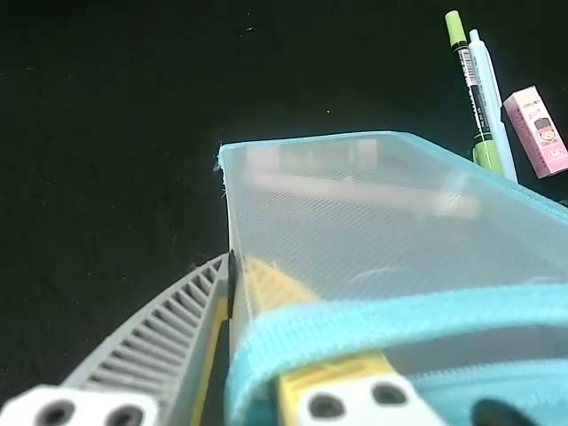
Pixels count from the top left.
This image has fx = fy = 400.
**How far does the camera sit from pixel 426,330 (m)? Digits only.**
0.089

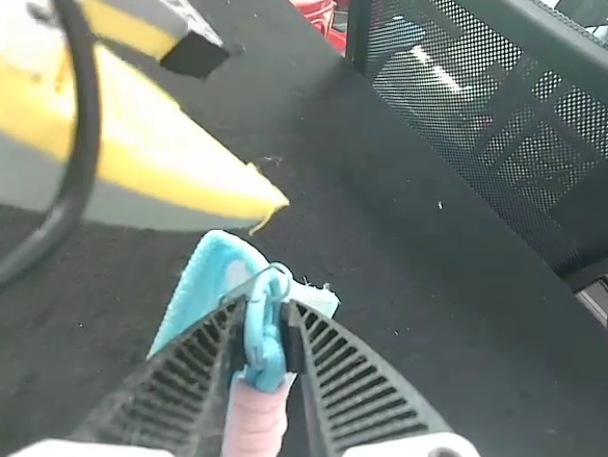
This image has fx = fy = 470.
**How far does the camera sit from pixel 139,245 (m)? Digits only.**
0.364

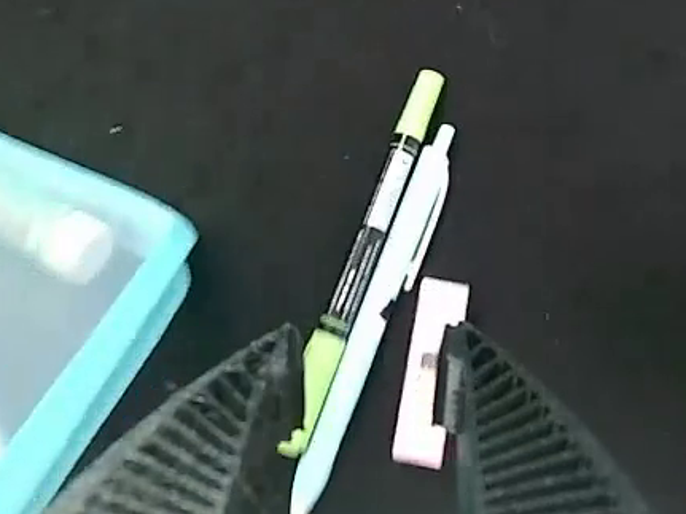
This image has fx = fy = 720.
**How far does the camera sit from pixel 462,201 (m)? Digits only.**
0.260

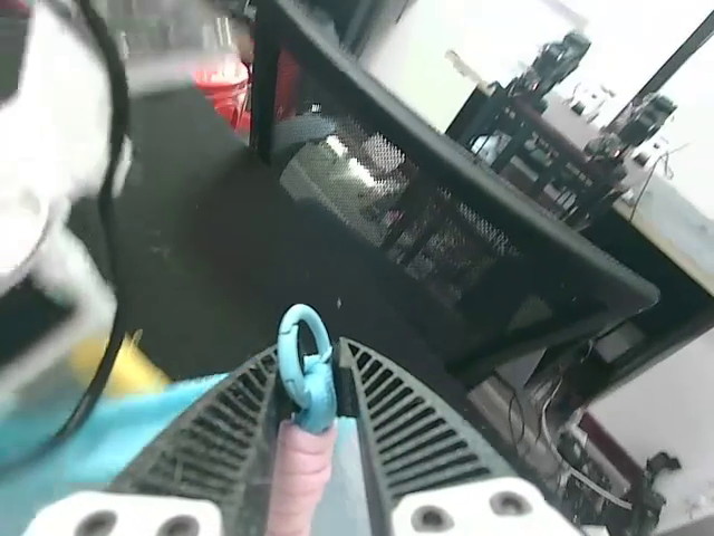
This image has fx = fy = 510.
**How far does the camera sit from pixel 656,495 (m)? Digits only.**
1.536

